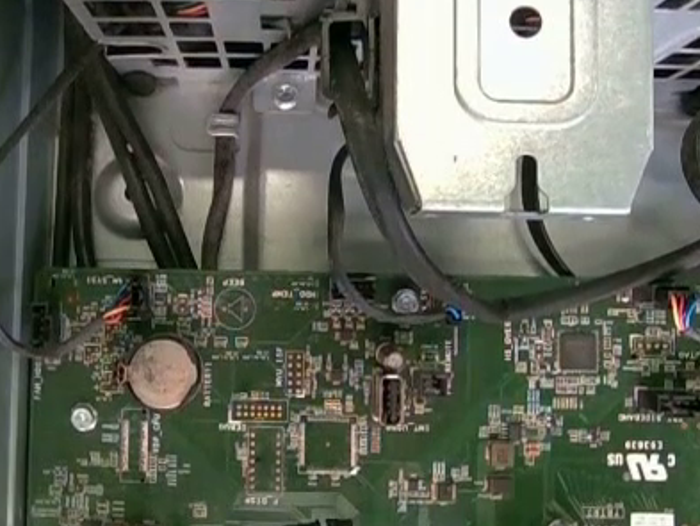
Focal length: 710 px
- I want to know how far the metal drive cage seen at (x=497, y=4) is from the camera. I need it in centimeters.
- Somewhere near 13.4 cm.
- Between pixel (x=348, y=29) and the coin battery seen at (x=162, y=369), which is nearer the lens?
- pixel (x=348, y=29)
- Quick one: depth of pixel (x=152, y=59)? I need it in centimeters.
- Its depth is about 20.7 cm.
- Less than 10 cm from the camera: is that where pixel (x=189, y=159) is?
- nope
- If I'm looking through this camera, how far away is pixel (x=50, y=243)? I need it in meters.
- It's about 0.212 m away.
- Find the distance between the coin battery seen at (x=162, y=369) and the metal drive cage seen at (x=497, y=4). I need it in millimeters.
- Around 130 mm, point to point.
